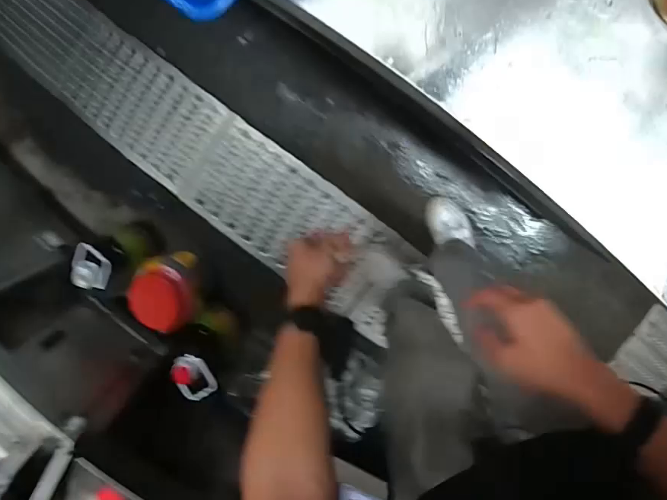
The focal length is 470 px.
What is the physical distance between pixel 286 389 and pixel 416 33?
34.4cm

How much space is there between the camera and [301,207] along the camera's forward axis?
1274 mm

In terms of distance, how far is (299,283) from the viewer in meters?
0.529

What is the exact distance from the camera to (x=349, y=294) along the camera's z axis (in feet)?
4.494

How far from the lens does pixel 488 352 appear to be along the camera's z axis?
0.398m

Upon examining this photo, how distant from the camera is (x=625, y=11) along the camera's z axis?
367mm

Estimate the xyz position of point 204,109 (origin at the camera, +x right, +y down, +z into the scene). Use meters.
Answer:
(-0.367, -0.380, 1.214)

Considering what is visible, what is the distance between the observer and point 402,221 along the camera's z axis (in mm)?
1222

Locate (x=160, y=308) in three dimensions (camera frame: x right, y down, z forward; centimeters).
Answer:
(-42.2, 13.1, 106.6)

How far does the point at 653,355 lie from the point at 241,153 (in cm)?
146.2

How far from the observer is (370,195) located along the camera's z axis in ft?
4.020

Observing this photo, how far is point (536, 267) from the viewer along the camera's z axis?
120.0cm

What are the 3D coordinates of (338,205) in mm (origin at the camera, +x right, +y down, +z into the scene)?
(13, -118, 1258)

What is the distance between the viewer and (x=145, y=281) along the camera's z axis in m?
1.069
